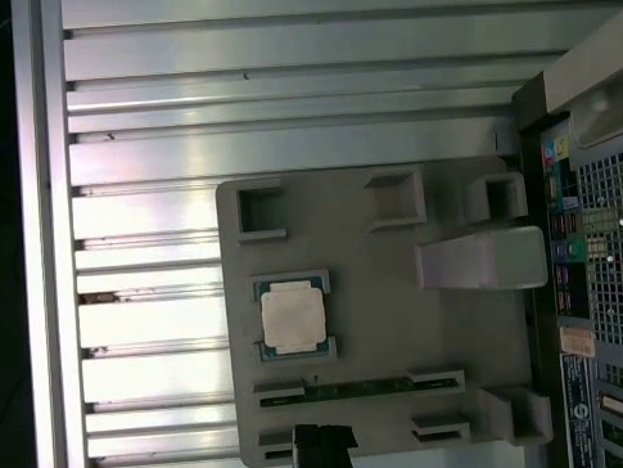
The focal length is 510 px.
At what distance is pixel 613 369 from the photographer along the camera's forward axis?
0.314 metres

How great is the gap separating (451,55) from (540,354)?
0.230 metres

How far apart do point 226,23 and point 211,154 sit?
0.101m

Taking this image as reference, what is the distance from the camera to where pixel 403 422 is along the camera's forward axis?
36.6 centimetres

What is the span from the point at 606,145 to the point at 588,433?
0.668ft

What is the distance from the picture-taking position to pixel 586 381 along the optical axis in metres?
0.365

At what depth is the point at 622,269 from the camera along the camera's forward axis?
0.979 ft

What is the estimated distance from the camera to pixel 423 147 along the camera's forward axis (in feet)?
1.274

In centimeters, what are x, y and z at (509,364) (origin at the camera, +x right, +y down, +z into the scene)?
(14.5, 9.6, 37.5)

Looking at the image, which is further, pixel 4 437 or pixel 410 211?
pixel 4 437

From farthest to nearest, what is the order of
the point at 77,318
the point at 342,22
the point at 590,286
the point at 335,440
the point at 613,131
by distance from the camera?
the point at 342,22 → the point at 77,318 → the point at 590,286 → the point at 613,131 → the point at 335,440

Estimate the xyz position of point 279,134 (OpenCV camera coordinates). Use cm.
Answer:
(-2.4, -7.4, 38.2)

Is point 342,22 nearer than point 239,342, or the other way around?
point 239,342

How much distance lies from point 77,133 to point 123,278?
0.115 meters

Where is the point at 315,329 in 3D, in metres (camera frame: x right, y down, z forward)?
(0.002, 0.066, 0.352)

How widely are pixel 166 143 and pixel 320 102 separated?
4.69 inches

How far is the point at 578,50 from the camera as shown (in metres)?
0.301

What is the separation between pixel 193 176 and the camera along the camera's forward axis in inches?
14.79

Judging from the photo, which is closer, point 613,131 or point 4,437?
point 613,131

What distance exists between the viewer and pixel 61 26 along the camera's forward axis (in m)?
0.376

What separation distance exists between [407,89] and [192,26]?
17.0cm

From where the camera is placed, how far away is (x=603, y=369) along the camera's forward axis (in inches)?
12.75

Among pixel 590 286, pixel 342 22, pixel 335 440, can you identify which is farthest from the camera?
pixel 342 22
